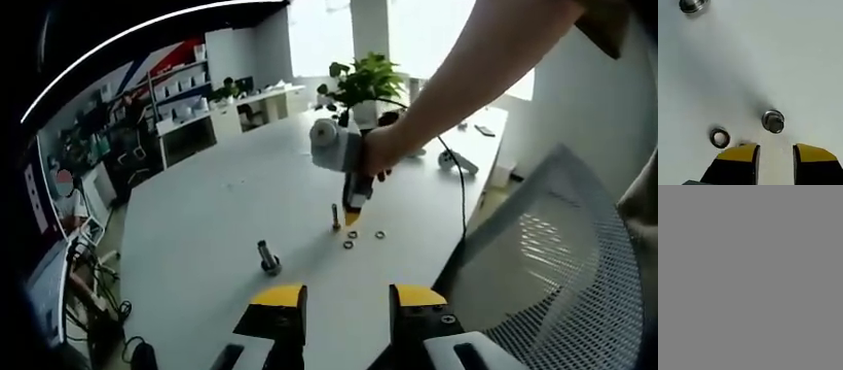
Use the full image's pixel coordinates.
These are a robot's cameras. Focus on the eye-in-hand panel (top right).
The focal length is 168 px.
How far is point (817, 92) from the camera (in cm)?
14.8
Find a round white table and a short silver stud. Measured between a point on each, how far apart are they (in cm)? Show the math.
Round white table: at (842, 24), depth: about 16.7 cm
Short silver stud: at (773, 120), depth: about 13.5 cm
Gap in the image plane: about 12.1 cm
Depth gap = 16.7 - 13.5 = 3.2 cm
Total distance = sqrt(gap in the image plane^2 + depth gap^2) = sqrt(12.1^2 + 3.2^2) = 12.5 cm
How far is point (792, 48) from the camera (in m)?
0.158
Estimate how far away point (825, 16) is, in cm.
16.8
